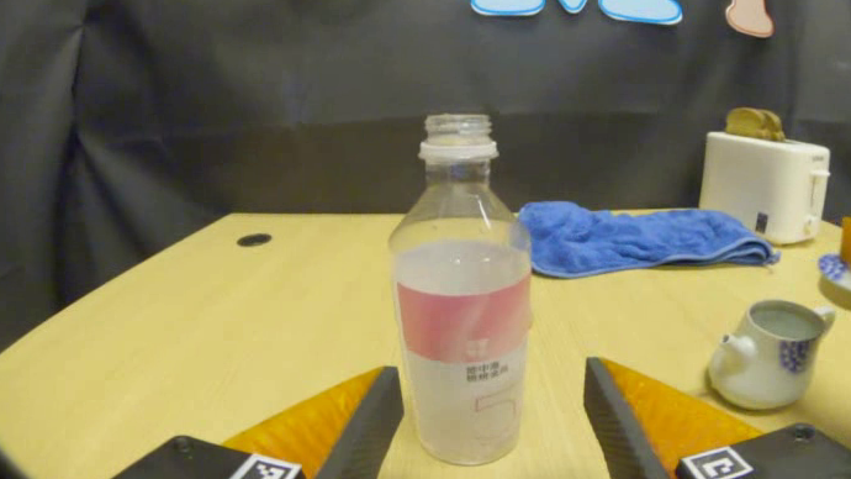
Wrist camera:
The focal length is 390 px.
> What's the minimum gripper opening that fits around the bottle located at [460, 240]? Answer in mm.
About 55 millimetres, judging by the image.
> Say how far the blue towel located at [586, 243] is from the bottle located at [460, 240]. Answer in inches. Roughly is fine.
Just about 15 inches.
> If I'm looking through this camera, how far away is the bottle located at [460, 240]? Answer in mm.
Its depth is about 147 millimetres.
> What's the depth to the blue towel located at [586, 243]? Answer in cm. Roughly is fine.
The blue towel located at [586, 243] sits about 49 centimetres away.
